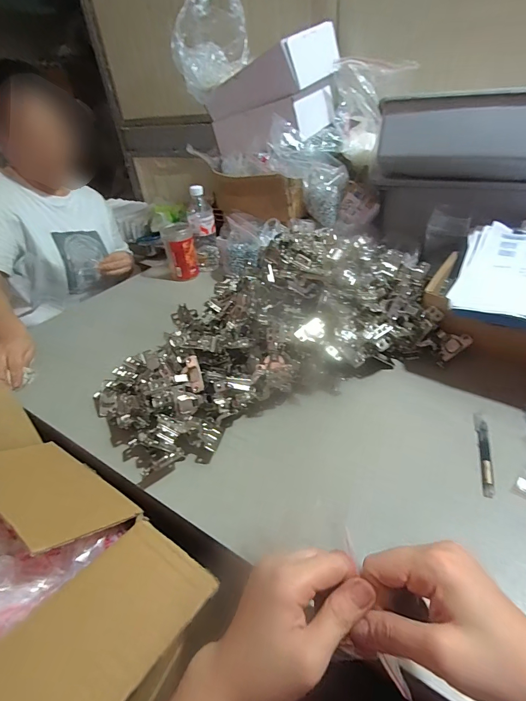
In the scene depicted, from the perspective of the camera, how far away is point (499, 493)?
0.426 meters

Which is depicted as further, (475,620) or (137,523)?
(137,523)

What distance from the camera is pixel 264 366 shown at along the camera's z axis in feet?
1.902

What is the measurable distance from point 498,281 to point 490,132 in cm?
29.4

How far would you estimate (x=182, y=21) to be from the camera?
0.829 m

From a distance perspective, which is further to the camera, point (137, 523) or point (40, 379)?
point (40, 379)

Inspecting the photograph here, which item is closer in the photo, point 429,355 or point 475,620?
point 475,620

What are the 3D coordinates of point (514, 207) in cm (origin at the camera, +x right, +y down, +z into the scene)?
(48.7, -27.8, 69.1)

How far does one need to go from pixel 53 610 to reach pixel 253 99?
103.9cm

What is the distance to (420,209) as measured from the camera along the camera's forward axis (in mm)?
775

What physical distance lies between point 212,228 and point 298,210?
0.236 meters

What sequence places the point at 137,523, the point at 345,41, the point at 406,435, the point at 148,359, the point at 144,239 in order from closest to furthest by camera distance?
the point at 137,523, the point at 406,435, the point at 148,359, the point at 345,41, the point at 144,239

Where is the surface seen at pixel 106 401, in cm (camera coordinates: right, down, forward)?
(-25.3, 8.2, 58.1)

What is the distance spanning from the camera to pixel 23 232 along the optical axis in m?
0.886

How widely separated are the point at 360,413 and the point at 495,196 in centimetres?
51.1

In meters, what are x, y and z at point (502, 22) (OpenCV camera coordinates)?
(0.501, -0.687, 0.743)

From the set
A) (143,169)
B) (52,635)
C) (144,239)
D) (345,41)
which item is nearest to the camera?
(52,635)

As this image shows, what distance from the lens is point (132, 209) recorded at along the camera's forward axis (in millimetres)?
1404

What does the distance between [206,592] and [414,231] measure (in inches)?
30.68

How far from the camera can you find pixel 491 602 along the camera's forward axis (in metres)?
0.219

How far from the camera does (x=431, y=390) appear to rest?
0.575 m

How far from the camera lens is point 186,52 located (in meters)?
0.855

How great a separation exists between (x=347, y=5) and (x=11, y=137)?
33.19 inches
